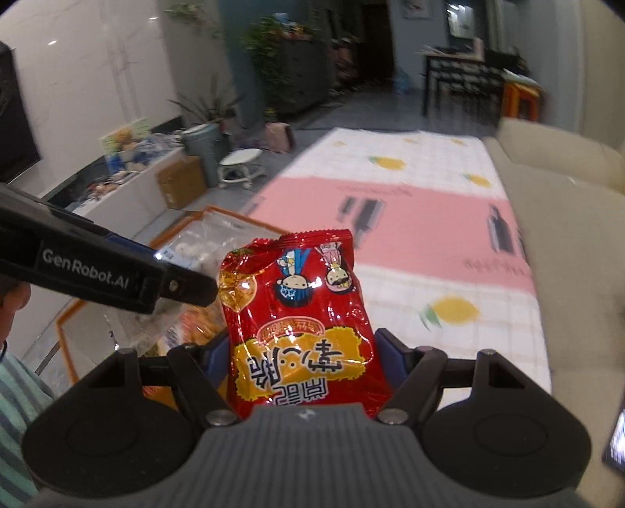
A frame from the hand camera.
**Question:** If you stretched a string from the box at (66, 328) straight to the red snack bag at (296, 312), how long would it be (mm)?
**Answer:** 346 millimeters

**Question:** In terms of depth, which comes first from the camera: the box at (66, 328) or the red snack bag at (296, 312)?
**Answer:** The red snack bag

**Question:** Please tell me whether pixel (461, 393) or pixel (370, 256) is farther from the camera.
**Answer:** Pixel (370, 256)

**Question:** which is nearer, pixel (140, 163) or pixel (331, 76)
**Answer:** Pixel (140, 163)

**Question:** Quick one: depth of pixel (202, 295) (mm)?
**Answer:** 133 millimeters

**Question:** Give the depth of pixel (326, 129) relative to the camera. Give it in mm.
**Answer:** 2569 millimeters

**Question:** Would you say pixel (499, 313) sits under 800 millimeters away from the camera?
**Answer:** Yes

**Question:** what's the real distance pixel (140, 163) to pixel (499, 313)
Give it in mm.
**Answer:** 1871 millimeters

